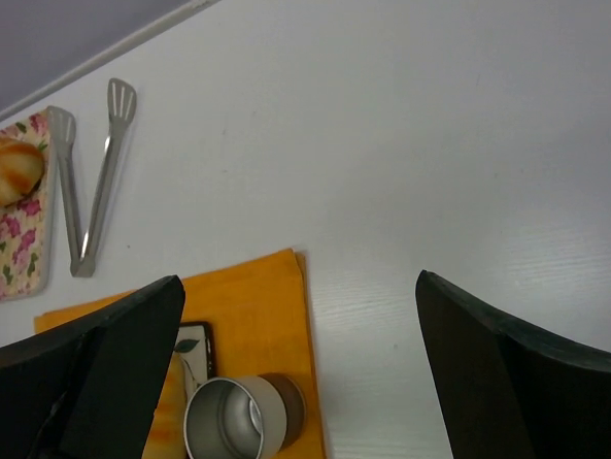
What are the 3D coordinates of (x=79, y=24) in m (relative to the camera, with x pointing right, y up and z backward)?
(-0.331, 0.301, -0.598)

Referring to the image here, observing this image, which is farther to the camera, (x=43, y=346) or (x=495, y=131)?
(x=495, y=131)

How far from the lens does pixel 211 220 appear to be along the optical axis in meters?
0.467

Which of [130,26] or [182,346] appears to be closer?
[182,346]

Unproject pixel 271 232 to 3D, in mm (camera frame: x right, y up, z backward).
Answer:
(-35, -3, -426)

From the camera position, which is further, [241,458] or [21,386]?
[241,458]

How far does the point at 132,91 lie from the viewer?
58.3 cm

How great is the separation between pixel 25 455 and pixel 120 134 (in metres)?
0.576

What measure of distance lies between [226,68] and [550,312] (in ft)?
1.432

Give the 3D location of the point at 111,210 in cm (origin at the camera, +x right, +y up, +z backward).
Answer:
(-26.1, 2.5, -55.2)

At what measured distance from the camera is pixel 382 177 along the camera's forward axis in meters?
0.381

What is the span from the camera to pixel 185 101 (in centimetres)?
52.7

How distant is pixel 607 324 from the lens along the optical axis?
28.1 cm

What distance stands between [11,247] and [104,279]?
22.7 centimetres

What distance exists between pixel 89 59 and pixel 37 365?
28.45 inches

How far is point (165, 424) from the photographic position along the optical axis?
15.53 inches

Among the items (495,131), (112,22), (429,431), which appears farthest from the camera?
(112,22)

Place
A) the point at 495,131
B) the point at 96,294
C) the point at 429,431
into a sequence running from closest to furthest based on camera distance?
the point at 429,431
the point at 495,131
the point at 96,294

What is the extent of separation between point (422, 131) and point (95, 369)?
34.3 cm

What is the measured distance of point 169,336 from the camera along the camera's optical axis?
13.6 cm

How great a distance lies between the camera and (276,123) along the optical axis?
1.481 feet

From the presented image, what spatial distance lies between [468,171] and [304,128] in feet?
0.575

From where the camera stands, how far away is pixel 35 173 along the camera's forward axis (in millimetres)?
620
